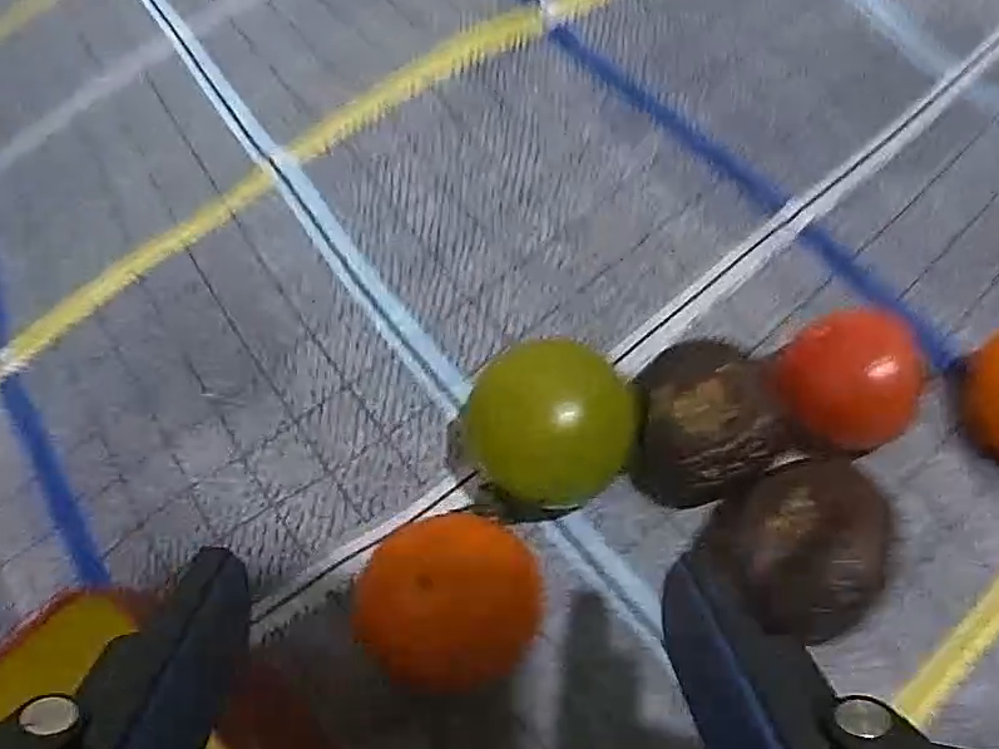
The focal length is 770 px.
Is the width of the orange fruit at (446, 600) above 0.05 meters?
A: Yes
B: No
Answer: B
how wide the green tomato at (550, 419) is?
A: 0.035 meters
B: 0.017 meters
C: 0.009 meters
Answer: A
How distant is the orange fruit at (446, 600) from the dark wrinkled fruit at (809, 538)?
A: 0.048 meters
B: 0.072 meters
Answer: B
